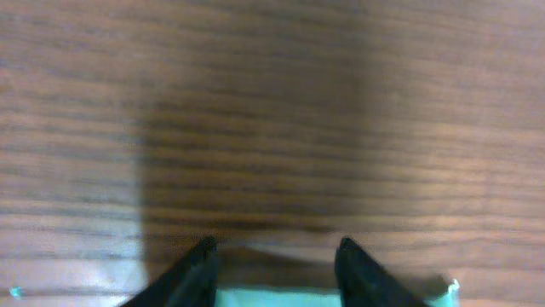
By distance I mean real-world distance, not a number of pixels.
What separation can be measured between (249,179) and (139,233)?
4.0 cm

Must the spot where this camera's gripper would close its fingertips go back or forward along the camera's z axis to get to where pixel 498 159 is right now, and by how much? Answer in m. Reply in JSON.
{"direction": "forward", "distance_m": 0.022}

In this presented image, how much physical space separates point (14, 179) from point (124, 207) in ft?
0.104

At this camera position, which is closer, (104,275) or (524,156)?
(104,275)

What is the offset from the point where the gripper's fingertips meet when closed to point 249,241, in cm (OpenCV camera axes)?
(-0.8, -0.2, 0.3)

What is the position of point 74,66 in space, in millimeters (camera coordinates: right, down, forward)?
(-60, -26, 82)

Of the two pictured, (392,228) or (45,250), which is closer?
(45,250)

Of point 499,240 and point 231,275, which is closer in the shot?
point 231,275

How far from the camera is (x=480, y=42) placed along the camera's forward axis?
0.359 ft

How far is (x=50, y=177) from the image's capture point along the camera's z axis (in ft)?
0.275

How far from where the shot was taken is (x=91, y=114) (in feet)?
0.277

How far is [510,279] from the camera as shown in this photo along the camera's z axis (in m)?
0.125

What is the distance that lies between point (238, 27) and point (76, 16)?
4.8 cm

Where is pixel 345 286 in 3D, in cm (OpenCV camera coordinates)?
(2.1, 4.0, 8.3)

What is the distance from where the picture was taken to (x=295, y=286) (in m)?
0.104

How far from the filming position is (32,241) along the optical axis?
3.33 inches

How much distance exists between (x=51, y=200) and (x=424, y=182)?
0.433ft

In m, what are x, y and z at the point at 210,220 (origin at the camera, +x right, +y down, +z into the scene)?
(-0.022, 0.023, 0.095)

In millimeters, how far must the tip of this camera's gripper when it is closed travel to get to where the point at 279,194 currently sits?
20

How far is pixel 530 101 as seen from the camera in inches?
4.62

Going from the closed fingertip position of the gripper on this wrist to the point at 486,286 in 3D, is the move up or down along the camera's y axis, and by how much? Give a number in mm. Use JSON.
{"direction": "down", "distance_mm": 26}

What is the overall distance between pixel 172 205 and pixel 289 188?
0.041 metres

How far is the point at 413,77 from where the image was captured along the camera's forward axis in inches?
4.13

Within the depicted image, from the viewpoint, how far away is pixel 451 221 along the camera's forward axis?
0.116m
